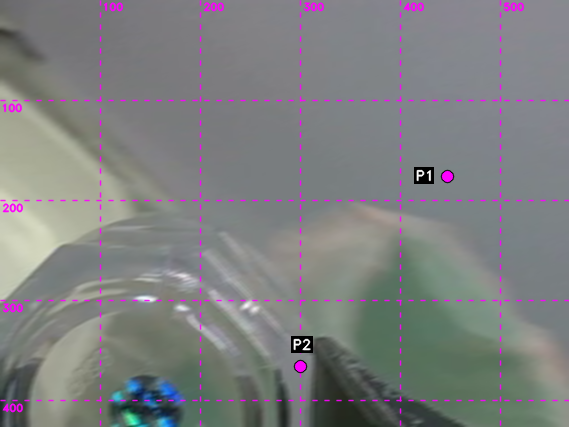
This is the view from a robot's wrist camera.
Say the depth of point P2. about 13.5 cm
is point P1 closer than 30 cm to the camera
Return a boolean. false
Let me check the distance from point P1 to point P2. about 52.8 cm
